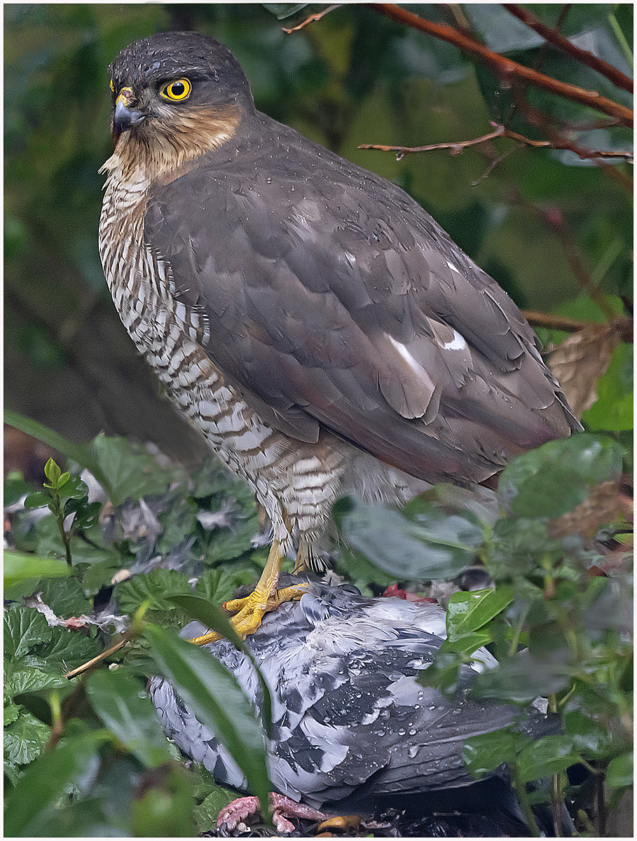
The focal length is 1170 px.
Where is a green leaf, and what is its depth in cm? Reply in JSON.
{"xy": [214, 702], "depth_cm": 41.1}
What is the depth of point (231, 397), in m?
0.549
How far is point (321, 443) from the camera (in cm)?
55.7
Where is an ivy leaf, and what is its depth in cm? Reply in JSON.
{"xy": [558, 475], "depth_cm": 41.5}
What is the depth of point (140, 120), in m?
0.563
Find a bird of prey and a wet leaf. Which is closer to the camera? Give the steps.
Bird of prey: at (305, 305), depth ≈ 53.7 cm
Wet leaf: at (410, 539), depth ≈ 42.8 cm
Depths: 42.8 < 53.7
Closer to the camera: wet leaf
